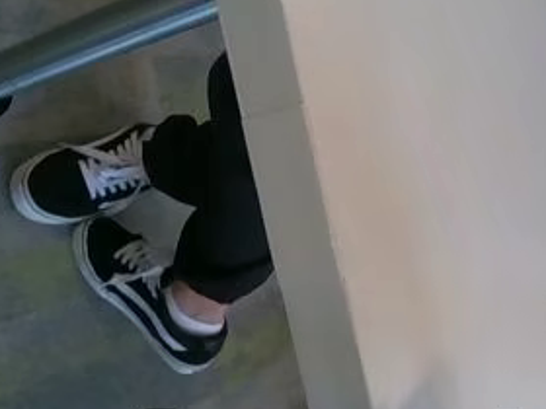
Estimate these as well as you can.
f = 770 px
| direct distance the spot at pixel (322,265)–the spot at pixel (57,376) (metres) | 0.95 |
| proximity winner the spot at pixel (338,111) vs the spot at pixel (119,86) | spot at pixel (338,111) |
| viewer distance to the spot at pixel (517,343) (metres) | 0.24 |
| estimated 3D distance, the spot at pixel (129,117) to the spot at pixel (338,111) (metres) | 1.08 |
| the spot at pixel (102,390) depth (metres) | 1.09 |
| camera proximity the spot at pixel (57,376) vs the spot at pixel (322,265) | spot at pixel (322,265) |
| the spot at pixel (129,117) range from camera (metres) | 1.22 |
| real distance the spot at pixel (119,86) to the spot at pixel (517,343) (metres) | 1.04 |
